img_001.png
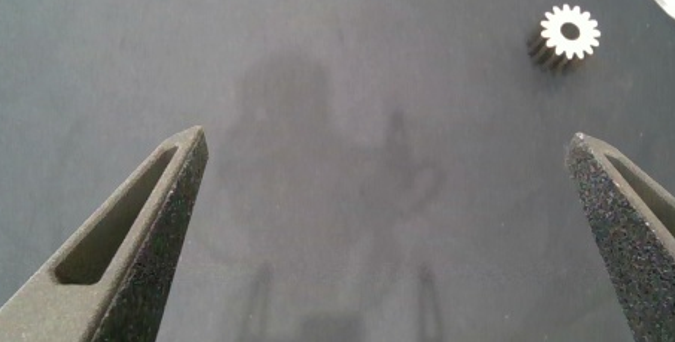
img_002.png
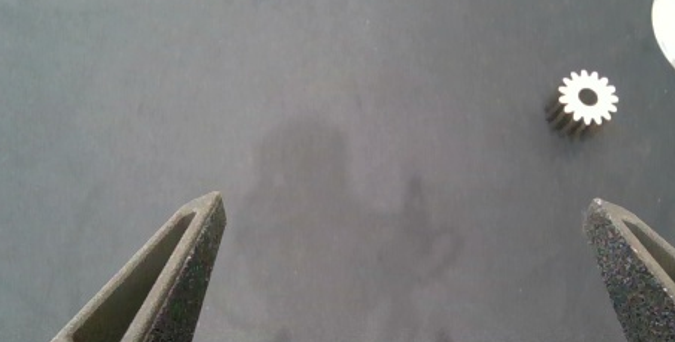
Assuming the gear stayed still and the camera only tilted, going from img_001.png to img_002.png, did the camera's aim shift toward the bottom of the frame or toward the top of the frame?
Toward the top of the frame.
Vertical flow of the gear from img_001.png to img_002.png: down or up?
Down.
